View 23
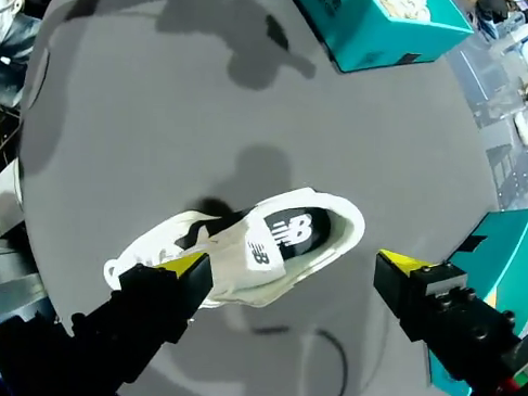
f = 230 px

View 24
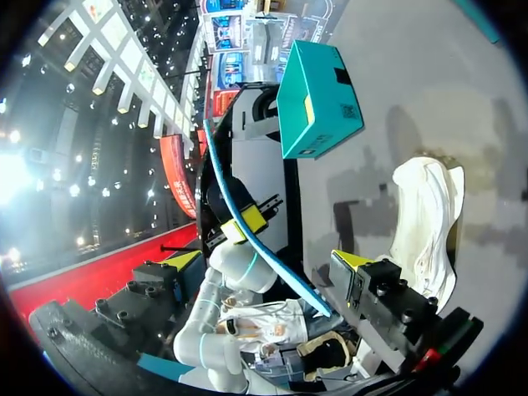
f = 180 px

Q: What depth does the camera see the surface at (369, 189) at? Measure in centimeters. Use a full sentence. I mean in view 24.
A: Along the camera's viewing axis, the surface at (369, 189) is 38.2 cm out.
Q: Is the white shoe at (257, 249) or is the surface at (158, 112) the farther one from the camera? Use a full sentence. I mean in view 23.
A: Ranking the white shoe at (257, 249) and the surface at (158, 112) by depth, the farther comes out as the surface at (158, 112).
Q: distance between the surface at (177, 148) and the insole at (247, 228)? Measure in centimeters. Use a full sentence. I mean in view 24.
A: The estimated distance from the insole at (247, 228) to the surface at (177, 148) is 625.6 cm.
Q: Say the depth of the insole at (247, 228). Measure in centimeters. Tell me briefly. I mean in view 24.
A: The scene depth at the insole at (247, 228) is 15.5 cm.
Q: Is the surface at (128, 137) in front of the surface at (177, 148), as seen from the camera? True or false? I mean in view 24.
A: True
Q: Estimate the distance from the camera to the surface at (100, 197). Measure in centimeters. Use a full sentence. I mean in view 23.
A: Relative to the camera, the surface at (100, 197) sits at a depth of 26.4 cm.
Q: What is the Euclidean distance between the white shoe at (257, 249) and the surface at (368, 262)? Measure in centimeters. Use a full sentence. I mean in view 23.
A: Taking depth into account, the white shoe at (257, 249) and the surface at (368, 262) are 20.2 cm apart.
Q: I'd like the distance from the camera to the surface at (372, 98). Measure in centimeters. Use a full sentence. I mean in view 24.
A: Along the camera's viewing axis, the surface at (372, 98) is 30.5 cm out.
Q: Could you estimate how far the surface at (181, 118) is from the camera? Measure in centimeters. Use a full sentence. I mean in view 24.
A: The surface at (181, 118) appears at a camera distance of 588.5 cm.
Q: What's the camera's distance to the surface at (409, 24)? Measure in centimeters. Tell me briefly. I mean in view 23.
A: The surface at (409, 24) sits 19.0 cm from the camera.
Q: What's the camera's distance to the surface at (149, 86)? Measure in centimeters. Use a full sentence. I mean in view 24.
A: Seen from the camera, the surface at (149, 86) lies at a depth of 444.8 cm.
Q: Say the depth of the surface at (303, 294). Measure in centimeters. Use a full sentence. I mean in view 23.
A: The surface at (303, 294) lies at roughly 29.4 cm from the camera.
